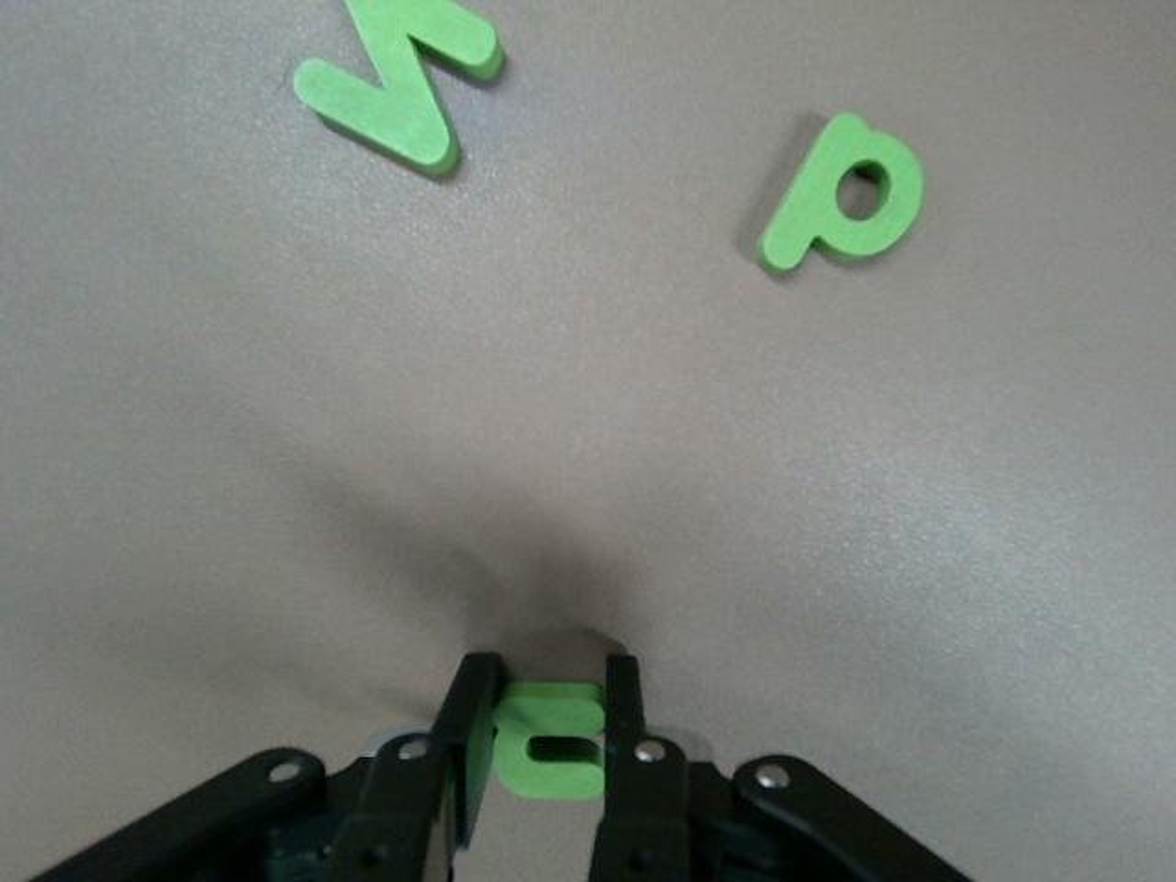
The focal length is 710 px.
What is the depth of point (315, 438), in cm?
15.1
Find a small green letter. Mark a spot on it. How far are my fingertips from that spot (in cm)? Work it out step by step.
Where the fingertips would meet: pixel (549, 718), depth ~ 16.4 cm
Small green letter: pixel (811, 215), depth ~ 14.1 cm
Ahead = object depth - fingertip depth = 14.1 - 16.4 = -2.3 cm
Right of the fingertips ~ 5.3 cm
Down from the fingertips ~ -10.8 cm
Straight-line distance = sqrt(ahead**2 + right**2 + down**2) = sqrt((-2.3)**2 + 5.3**2 + (-10.8)**2) = 12.2 cm
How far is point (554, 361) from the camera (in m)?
0.15
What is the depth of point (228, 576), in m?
0.15
